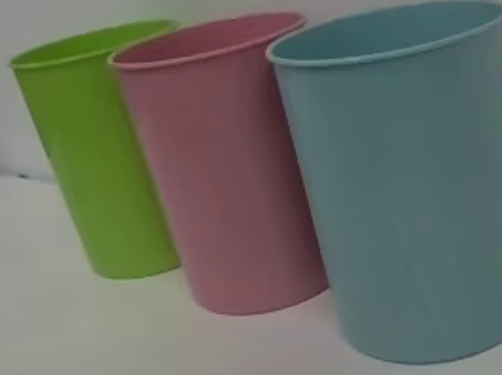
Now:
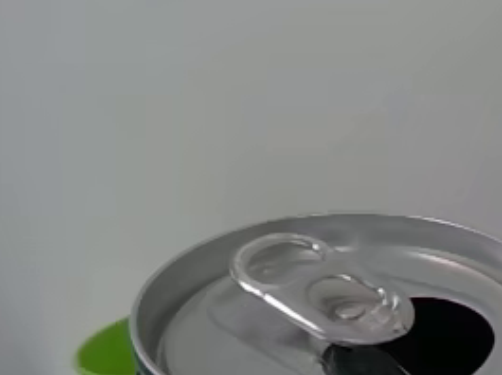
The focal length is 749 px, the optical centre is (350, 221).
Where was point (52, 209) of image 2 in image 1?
out of view
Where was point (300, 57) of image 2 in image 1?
out of view
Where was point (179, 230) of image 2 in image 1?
out of view
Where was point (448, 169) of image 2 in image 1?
out of view
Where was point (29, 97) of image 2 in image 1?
out of view
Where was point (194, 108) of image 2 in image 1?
out of view
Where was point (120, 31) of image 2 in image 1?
out of view
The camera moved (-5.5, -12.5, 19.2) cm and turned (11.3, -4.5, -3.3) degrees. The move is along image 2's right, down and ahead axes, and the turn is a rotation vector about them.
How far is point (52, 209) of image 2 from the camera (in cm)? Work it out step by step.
Match in image 1: out of view, so can't triangulate
Estimated depth ≈ 85.5 cm
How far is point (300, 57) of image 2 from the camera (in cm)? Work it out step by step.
Match in image 1: out of view, so can't triangulate
Estimated depth ≈ 52.8 cm
